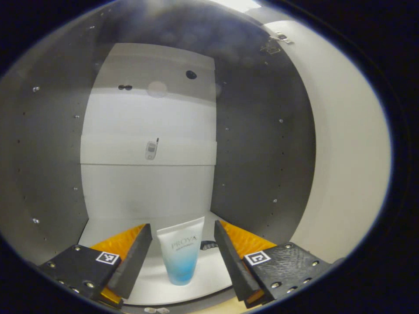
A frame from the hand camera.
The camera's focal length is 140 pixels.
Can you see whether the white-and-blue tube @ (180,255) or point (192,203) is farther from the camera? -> Point (192,203).
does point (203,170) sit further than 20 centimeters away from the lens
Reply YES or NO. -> YES.
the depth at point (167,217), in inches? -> 13.5 inches.
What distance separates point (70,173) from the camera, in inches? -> 6.3 inches.
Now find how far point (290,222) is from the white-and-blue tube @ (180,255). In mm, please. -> 199 millimeters.
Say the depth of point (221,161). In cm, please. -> 39.2 centimeters.
